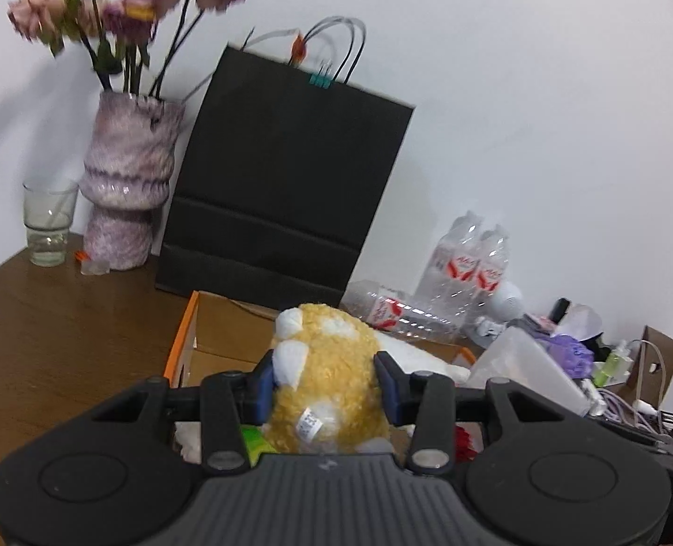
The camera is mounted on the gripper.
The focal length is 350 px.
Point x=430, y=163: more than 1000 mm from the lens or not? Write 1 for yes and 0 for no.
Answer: 0
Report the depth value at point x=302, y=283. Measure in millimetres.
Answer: 472 mm
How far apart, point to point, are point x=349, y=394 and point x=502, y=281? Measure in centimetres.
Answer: 60.9 cm
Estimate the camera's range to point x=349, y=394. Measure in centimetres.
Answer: 12.6 cm
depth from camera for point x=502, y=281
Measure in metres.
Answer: 0.640 m
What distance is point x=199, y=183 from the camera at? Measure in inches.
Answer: 15.6 in
